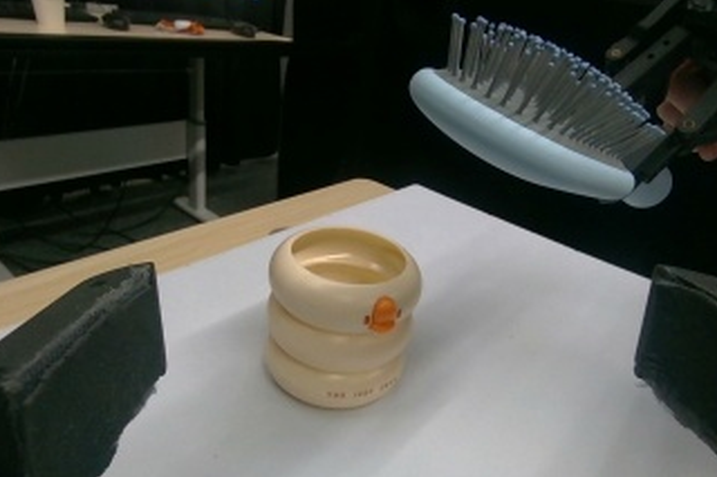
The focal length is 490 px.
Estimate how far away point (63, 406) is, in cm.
6.1
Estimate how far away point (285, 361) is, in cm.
32.6
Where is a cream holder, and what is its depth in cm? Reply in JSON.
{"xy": [361, 348], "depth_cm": 30.6}
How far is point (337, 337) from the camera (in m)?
0.302
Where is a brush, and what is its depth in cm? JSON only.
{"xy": [523, 101], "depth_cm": 16.1}
